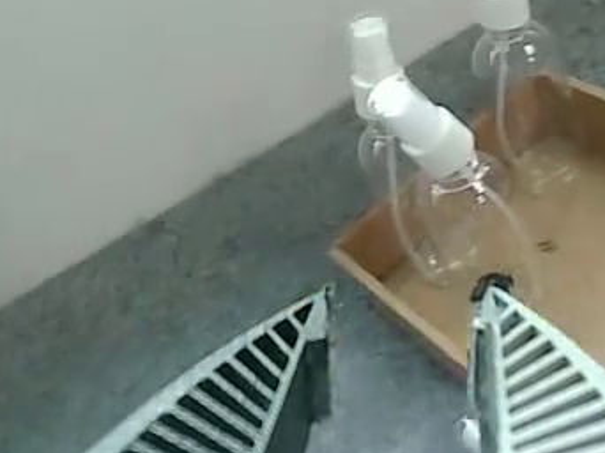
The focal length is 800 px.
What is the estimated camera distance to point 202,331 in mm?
446

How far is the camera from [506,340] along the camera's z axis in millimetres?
116

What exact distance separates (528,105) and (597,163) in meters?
0.047

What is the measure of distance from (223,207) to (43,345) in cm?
13.3

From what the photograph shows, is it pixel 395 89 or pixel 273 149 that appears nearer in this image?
pixel 395 89

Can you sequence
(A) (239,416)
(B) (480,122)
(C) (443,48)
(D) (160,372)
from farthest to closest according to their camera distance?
(C) (443,48) > (D) (160,372) > (B) (480,122) > (A) (239,416)

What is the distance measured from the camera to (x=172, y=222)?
1.698 ft

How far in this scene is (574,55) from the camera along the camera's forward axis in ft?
1.533

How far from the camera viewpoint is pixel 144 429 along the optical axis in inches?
4.03

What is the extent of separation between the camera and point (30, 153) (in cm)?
47.6

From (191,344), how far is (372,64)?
20.2 cm

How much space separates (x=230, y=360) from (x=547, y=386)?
45 millimetres

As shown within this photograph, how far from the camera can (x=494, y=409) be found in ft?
0.340

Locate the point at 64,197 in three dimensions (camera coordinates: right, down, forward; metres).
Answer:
(-0.145, -0.018, 0.500)

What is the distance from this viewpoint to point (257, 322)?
1.425 ft

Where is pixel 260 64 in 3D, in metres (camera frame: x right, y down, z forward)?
(-0.026, -0.101, 0.494)

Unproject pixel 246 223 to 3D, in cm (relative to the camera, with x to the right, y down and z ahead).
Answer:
(-3.4, -0.2, 48.9)

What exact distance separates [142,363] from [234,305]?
2.32 inches

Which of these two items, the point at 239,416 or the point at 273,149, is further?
the point at 273,149

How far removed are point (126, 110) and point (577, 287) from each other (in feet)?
0.910

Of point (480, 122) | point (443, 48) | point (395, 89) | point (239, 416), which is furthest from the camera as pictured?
point (443, 48)

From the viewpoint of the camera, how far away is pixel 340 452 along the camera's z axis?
0.366 metres

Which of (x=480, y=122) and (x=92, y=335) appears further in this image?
(x=92, y=335)
